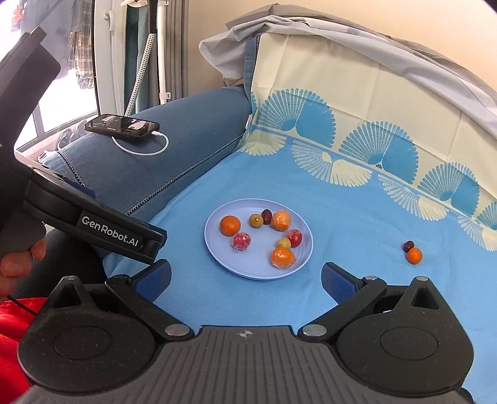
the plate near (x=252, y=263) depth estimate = 39.4 cm.
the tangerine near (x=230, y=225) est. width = 3.8 cm.
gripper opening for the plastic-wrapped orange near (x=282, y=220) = 3.8 cm.
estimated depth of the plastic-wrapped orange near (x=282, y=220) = 44.9 cm.
